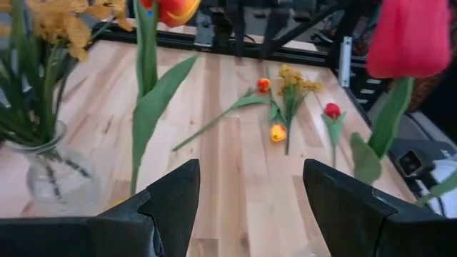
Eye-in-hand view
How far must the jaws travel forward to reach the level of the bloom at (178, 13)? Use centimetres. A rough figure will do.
5 cm.
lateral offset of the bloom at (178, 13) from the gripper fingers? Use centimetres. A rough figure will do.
Left 4 cm.
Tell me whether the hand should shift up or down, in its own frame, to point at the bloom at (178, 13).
Up.
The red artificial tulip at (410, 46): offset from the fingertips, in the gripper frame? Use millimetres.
Right 72 mm / up 56 mm / forward 15 mm.
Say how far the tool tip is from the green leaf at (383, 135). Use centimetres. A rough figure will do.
9 cm.
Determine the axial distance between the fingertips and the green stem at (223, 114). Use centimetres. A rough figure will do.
40 cm.
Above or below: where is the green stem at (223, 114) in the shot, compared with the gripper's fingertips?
Above.
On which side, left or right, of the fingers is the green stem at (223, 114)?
Left.
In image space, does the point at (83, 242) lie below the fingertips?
Yes.
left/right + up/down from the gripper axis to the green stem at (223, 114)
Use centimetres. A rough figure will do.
Left 3 cm / down 9 cm.
